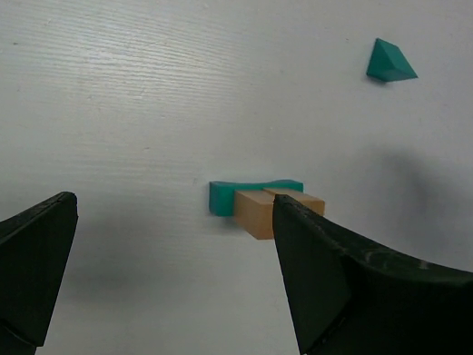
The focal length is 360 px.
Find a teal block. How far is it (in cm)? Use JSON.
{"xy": [389, 66], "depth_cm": 30.4}
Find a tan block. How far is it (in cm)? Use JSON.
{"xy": [253, 203], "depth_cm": 24.6}
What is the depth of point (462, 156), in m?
0.36
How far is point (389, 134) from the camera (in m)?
0.34
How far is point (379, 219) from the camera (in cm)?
34.7
